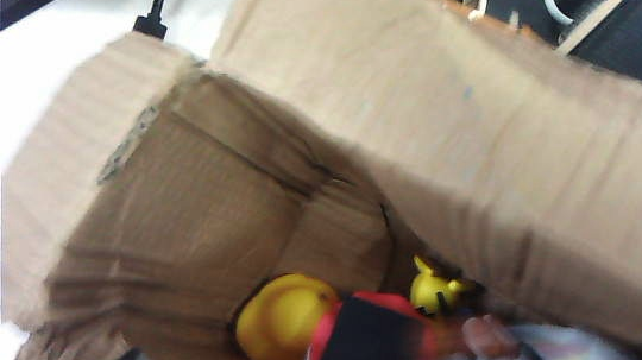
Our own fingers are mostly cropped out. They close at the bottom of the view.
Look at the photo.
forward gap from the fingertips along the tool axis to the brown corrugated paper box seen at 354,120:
3 in.
